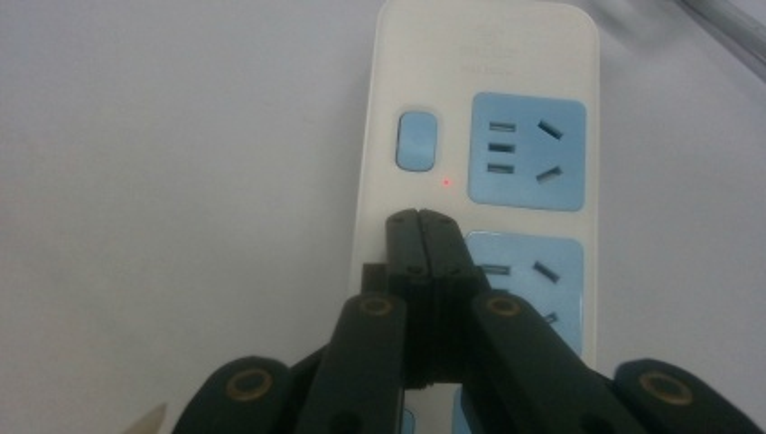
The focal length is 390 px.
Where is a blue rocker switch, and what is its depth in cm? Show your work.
Position in the image: (416, 138)
Edge pixels: (416, 111), (416, 170)
Span in the image = 170 - 111 = 59 px
True span ≈ 1.8 cm
Depth = focal length * true span / span in the image = 390 * 1.8 / 59 = 11.9 cm
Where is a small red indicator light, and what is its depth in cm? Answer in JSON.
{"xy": [447, 181], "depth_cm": 11.4}
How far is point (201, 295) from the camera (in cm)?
13.8
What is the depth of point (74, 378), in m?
0.133
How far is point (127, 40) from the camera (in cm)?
15.1
